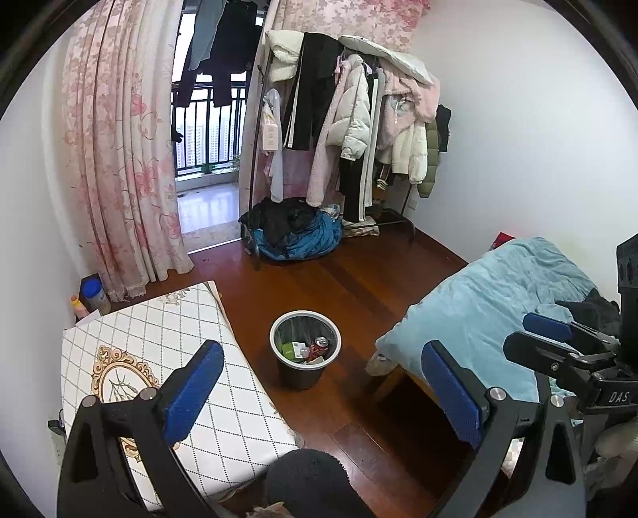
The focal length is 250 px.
### How far from the camera would you say the table at pixel (167, 350) is? Tell me briefly. If something is missing from the image, reply "NOT_FOUND".
The table at pixel (167, 350) sits about 51 centimeters away.

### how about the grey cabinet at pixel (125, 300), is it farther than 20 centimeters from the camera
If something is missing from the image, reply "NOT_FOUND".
NOT_FOUND

